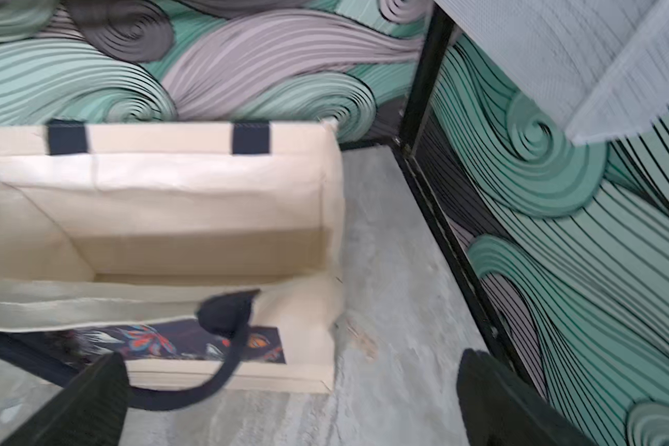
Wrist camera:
gripper lateral delta to the cream shopping bag located at column 60, row 225 ... left: 252 millimeters
forward gap from the gripper tips along the approach axis to the cream shopping bag located at column 60, row 225 ... 257 millimeters
